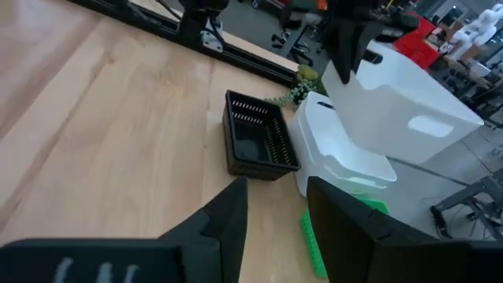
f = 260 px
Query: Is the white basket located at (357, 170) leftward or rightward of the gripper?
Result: right
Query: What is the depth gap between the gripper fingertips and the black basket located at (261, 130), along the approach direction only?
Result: 374 mm
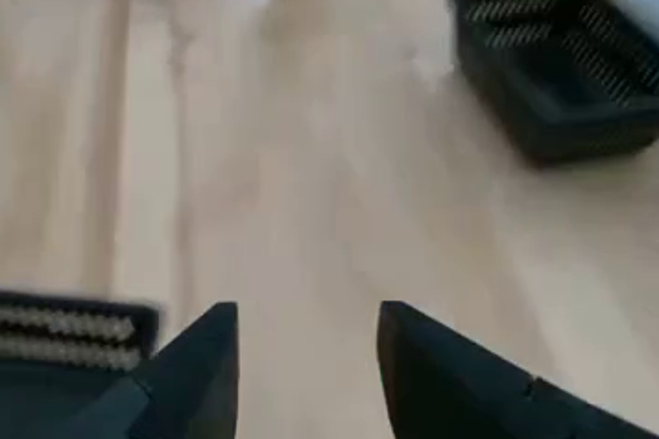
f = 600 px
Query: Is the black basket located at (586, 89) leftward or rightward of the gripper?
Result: right
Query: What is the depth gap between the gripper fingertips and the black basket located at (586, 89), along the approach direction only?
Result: 346 mm
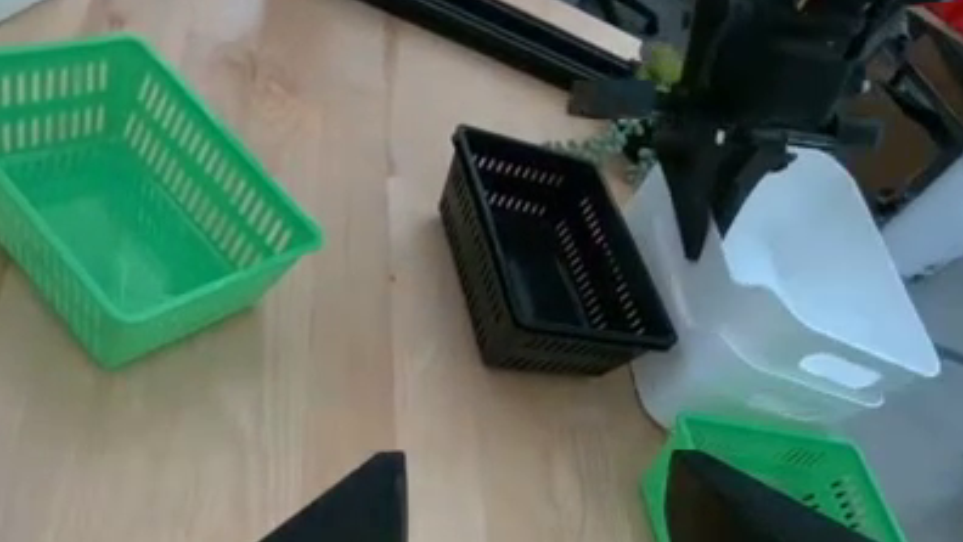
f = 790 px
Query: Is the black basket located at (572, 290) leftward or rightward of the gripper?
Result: right
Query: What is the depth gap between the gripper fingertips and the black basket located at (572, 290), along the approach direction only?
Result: 396 mm
